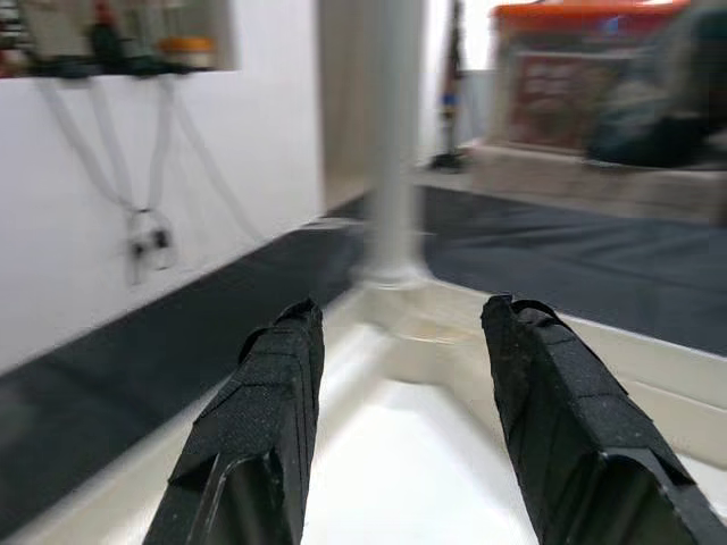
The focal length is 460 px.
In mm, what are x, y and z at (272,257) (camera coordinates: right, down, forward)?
(-91, -11, 460)

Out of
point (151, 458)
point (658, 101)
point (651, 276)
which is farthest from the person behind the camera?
point (658, 101)

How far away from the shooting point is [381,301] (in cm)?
31.1

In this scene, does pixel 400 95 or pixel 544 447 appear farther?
pixel 400 95

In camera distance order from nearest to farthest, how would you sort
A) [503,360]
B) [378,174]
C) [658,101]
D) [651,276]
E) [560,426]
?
[560,426] < [503,360] < [378,174] < [651,276] < [658,101]

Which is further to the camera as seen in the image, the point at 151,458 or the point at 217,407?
the point at 151,458

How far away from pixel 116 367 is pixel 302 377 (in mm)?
271

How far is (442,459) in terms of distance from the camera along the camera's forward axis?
0.233 meters

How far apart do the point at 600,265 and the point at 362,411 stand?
0.306 meters

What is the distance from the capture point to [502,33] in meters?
0.949

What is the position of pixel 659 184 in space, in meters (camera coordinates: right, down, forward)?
(0.563, -0.159, 0.869)

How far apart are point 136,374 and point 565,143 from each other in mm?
925

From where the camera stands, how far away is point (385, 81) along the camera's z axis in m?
0.261

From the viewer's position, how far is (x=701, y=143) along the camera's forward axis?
881 mm

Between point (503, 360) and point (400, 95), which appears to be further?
point (400, 95)

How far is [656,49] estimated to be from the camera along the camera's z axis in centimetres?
83.1

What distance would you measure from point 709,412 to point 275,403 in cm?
24.8

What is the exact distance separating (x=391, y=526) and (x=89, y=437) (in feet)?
0.541

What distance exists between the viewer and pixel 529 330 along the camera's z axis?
80mm

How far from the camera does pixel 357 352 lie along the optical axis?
29.9 cm

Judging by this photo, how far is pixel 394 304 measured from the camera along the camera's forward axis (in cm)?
31.0

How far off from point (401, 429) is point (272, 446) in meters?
0.204

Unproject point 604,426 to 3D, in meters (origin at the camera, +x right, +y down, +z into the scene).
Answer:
(0.032, 0.021, 0.060)
